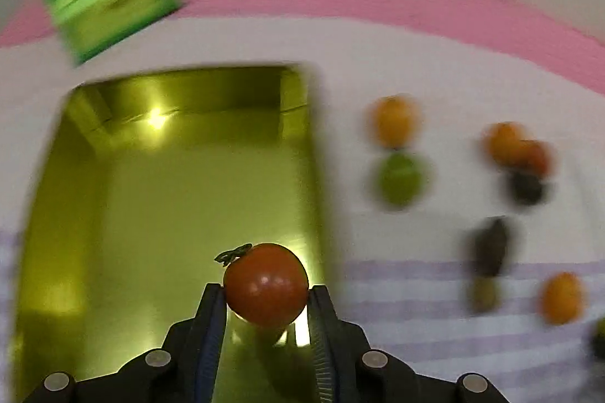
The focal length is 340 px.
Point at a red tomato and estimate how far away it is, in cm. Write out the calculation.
Location: (264, 278)
Endpoints: (257, 245), (275, 328)
Size in the image = sqrt((275 - 257)^2 + (328 - 245)^2) = 85 px
Physical size: about 3.1 cm
Distance = focal length * physical size / size in the image = 340 * 3.1 / 85 = 12.4 cm
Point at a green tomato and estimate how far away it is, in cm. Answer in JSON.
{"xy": [402, 173], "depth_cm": 19.6}
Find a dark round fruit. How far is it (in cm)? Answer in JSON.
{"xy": [525, 188], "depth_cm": 19.8}
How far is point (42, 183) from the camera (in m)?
0.171
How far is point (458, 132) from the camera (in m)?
0.244
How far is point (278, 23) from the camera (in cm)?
30.0
